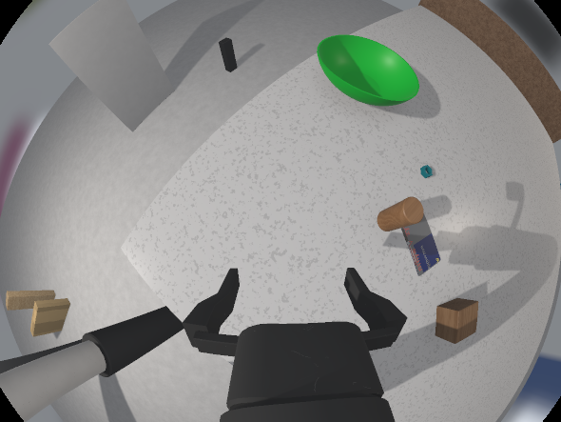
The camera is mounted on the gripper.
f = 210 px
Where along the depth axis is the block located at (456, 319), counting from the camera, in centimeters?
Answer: about 18.3 cm
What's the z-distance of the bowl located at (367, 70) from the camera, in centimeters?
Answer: about 32.8 cm
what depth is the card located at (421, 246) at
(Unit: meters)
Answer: about 0.256 m
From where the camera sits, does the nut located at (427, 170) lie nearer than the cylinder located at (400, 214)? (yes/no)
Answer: no
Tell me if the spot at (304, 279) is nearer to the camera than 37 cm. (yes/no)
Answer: yes
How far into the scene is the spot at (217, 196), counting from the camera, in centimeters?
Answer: about 27.4 cm
